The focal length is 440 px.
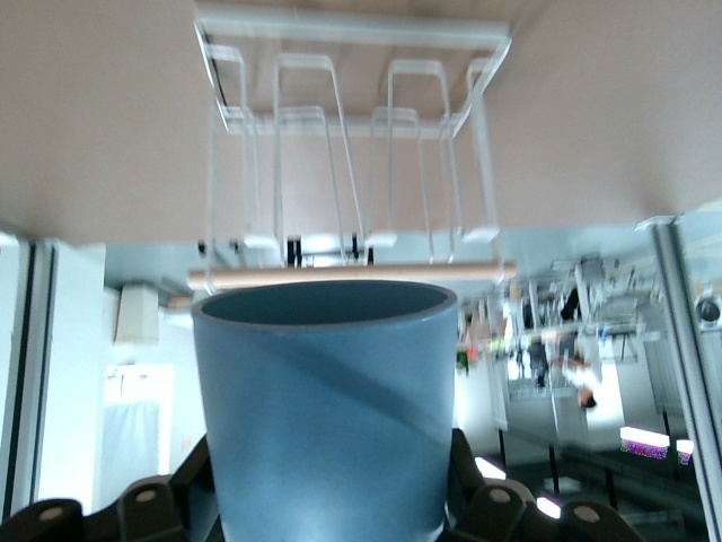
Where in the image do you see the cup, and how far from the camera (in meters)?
(327, 407), 0.096 meters

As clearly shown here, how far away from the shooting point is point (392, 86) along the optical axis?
1.240ft

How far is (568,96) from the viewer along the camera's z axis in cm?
41.1

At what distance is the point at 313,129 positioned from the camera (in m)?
0.429

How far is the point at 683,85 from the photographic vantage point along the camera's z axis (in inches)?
15.97

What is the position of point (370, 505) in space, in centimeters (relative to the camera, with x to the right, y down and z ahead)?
(0.1, 5.4, 10.3)

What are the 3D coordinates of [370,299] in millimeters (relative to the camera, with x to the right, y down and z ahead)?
(2, 9, 161)

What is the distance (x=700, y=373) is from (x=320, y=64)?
0.793m

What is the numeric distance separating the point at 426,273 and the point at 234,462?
249mm

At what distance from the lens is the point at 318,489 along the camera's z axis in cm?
10.0

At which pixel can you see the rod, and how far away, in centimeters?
(339,271), 32.7 centimeters

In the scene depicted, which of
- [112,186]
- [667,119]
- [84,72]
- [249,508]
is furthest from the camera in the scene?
[112,186]

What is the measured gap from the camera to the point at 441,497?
0.120 metres

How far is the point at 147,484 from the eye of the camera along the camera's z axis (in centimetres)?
11.3

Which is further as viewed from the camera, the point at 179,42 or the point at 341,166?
the point at 341,166

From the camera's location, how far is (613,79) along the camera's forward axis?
38.8 centimetres

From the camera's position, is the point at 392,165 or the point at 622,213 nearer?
the point at 392,165

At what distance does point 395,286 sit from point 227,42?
0.258m

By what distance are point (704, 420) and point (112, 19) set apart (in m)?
0.932
